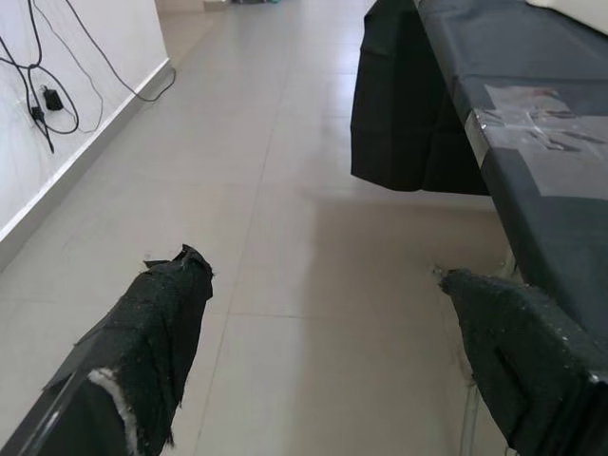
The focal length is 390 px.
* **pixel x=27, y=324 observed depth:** 92cm
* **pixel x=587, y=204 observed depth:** 25cm
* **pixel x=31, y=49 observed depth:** 111cm
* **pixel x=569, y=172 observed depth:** 28cm
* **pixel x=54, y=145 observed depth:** 124cm
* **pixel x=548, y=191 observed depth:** 26cm
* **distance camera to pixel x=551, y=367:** 7cm
